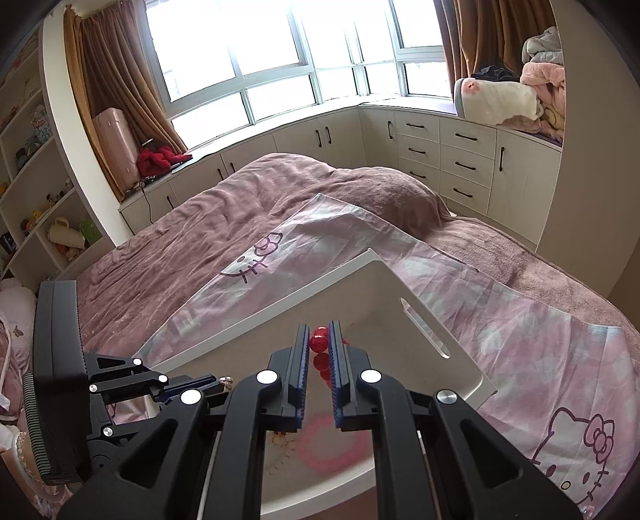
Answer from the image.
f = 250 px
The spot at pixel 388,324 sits 0.290 m from the camera.
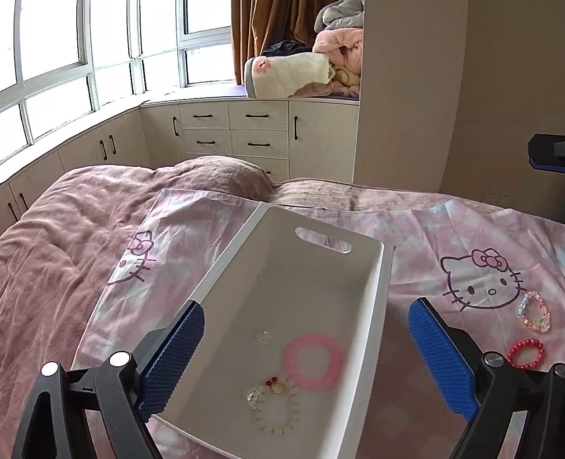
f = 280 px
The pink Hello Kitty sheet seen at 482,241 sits 0.434 m from the camera.
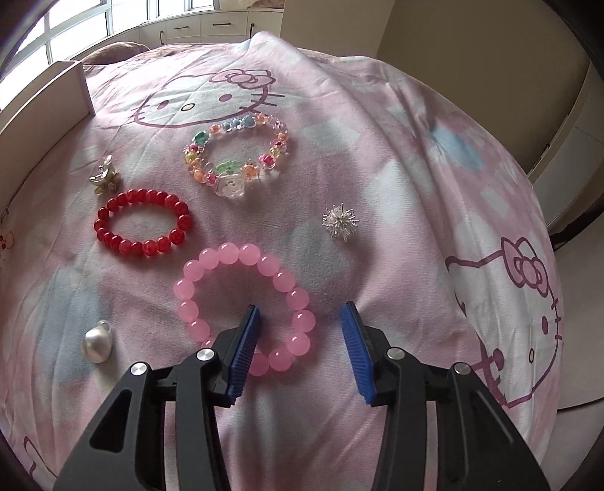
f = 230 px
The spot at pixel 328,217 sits 0.133 m from the camera.
